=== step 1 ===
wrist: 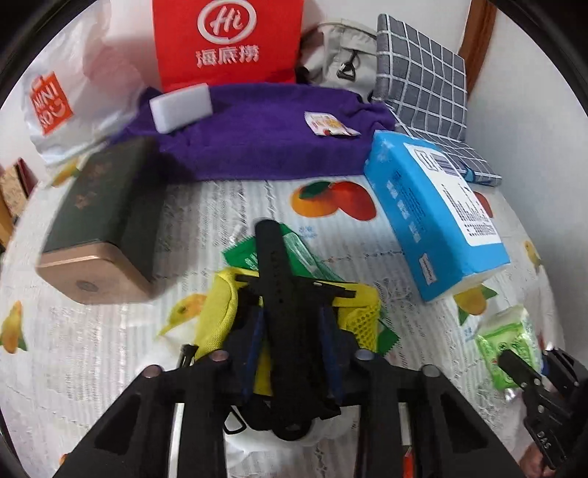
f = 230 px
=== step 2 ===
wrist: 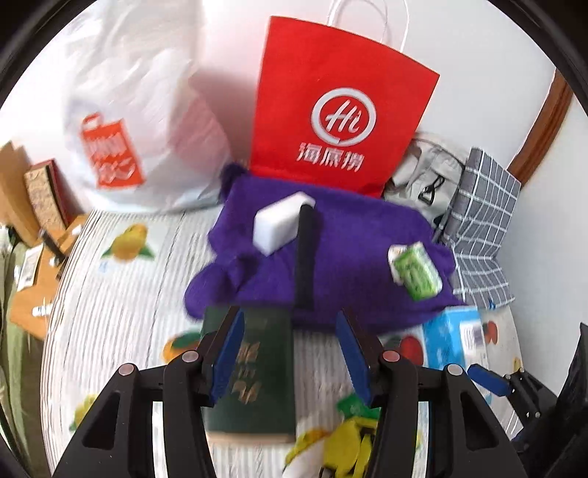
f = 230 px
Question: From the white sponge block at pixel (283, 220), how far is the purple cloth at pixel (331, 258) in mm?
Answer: approx. 91 mm

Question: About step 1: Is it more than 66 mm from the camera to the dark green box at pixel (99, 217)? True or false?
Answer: true

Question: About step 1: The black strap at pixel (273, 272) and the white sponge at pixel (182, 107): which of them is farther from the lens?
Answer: the white sponge

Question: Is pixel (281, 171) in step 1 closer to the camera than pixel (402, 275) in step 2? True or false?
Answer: true

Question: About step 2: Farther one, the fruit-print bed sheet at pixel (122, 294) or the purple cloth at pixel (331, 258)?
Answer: the purple cloth

